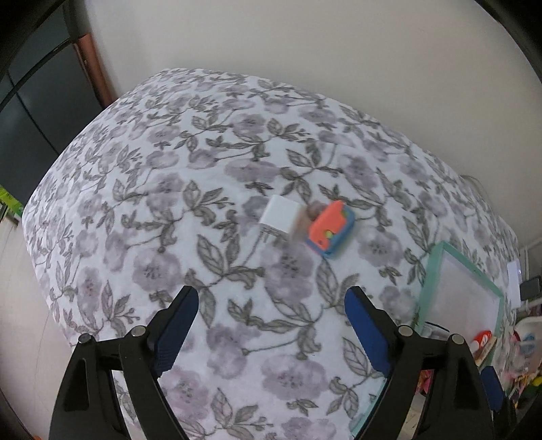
Do you know how wide the white plug at (281,216) is in cm?
4.2 cm.

What depth does the camera see the white plug at (281,216) at in cm?
24.1 cm.

Camera-to-floral-patterned bedspread at (153,202) range in cm?
27.4 cm.

